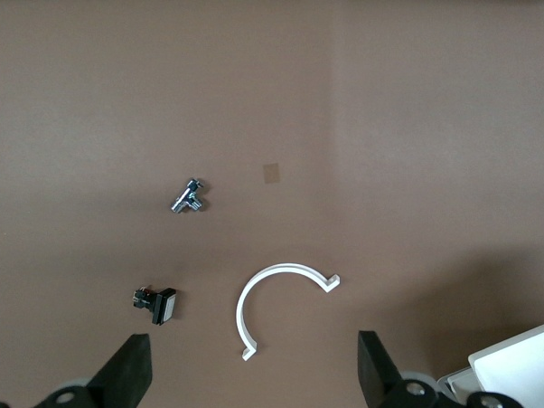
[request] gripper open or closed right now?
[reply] Open, fingers wide apart
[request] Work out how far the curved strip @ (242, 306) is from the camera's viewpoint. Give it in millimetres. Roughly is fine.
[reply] ~549 mm
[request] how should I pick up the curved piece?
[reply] Close the fingers across the narrow width of the arc near its middle, and don't squeeze too hard.
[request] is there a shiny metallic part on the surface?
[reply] Yes, a small one
